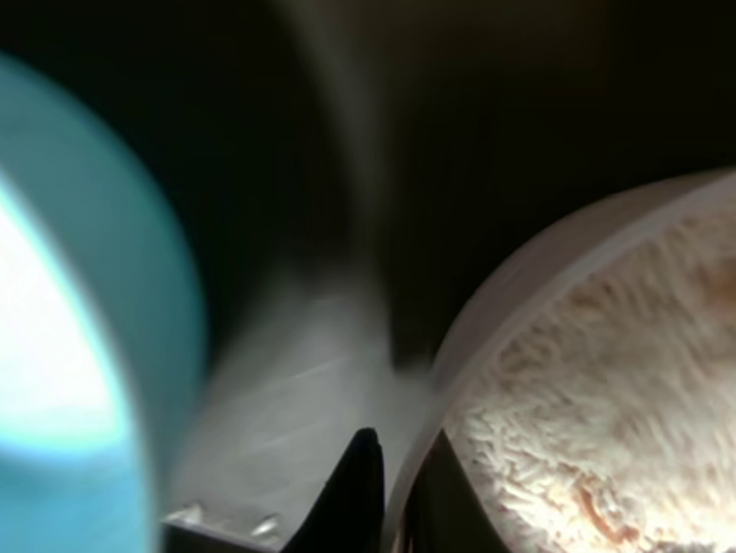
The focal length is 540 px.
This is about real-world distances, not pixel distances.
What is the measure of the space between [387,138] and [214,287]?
45 millimetres

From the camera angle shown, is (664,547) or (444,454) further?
(664,547)

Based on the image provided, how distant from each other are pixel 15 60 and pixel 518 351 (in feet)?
0.346

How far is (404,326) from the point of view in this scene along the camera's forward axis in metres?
0.107

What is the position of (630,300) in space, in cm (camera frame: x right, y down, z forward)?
(5.0, 0.5, 9.9)

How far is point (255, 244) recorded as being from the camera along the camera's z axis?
10.4 cm

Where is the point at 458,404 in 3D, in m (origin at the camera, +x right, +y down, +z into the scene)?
(0.018, 0.026, 0.107)

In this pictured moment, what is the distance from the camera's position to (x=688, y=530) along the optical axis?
0.367 feet

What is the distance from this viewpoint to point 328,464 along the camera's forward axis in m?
0.121

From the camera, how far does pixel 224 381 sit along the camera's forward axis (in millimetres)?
116

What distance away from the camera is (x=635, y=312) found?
100mm

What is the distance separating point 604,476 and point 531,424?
0.069 ft

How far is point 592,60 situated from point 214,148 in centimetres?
6.7

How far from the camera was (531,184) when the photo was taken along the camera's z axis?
95 millimetres

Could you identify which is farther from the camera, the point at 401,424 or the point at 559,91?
the point at 401,424

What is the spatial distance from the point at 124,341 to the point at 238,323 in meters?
0.021

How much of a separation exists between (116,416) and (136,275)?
36 mm

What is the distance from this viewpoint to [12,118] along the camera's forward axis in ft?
0.318

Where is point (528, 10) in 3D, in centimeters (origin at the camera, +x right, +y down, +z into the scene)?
(2.6, -4.3, 8.5)

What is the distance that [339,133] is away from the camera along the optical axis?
0.095 meters

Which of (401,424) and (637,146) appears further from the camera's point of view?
(401,424)
